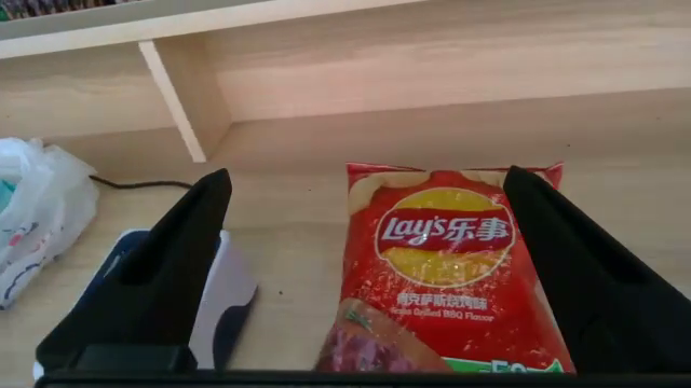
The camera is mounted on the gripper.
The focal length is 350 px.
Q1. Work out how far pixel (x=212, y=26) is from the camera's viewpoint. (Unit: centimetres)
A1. Around 34.6 cm.

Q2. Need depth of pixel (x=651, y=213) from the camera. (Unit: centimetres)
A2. Around 30.5 cm.

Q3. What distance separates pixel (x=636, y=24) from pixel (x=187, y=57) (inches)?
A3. 20.8 in

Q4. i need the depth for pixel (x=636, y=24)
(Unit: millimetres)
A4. 398 mm, roughly.

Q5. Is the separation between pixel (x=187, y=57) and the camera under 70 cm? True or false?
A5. true

